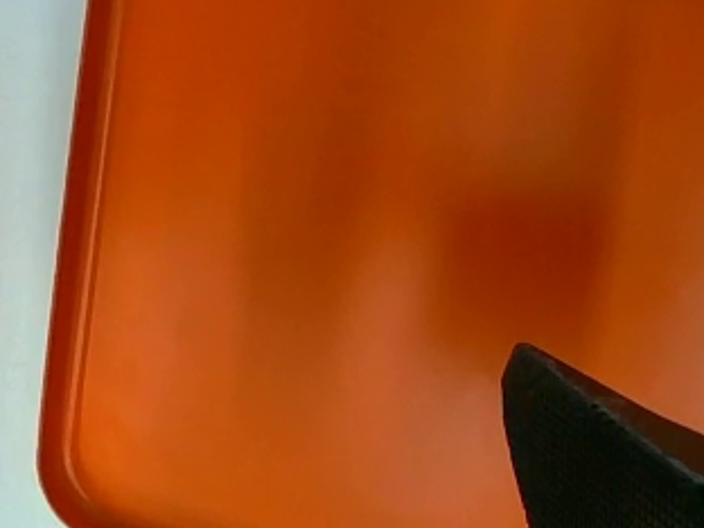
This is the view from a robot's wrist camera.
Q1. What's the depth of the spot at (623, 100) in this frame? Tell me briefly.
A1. The distance between the lens and the spot at (623, 100) is 21.4 cm.

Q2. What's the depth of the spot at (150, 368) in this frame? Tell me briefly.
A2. The distance between the lens and the spot at (150, 368) is 25.7 cm.

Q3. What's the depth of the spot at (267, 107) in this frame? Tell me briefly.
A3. The distance between the lens and the spot at (267, 107) is 23.6 cm.

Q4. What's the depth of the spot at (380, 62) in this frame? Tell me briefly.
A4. The distance between the lens and the spot at (380, 62) is 22.7 cm.

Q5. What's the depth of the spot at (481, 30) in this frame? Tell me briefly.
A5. The distance between the lens and the spot at (481, 30) is 21.9 cm.

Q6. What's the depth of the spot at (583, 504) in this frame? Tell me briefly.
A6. The distance between the lens and the spot at (583, 504) is 12.0 cm.

